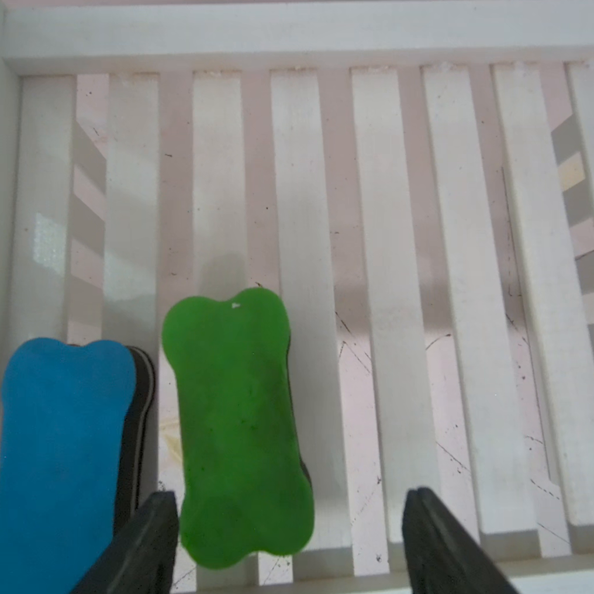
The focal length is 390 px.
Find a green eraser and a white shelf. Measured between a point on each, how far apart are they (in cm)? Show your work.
Green eraser: pixel (235, 428), depth ≈ 11.2 cm
White shelf: pixel (453, 313), depth ≈ 14.2 cm
Gap in the image plane ≈ 8.0 cm
Depth gap = 14.2 − 11.2 = 3.0 cm
Distance = √(gap in the image plane² + depth gap²) = √(8.0² + 3.0²) = 8.5 cm
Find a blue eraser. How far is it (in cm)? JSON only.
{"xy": [58, 476], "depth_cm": 11.0}
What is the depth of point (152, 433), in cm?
13.1
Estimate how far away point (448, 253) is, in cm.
14.5
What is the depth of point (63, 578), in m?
0.105
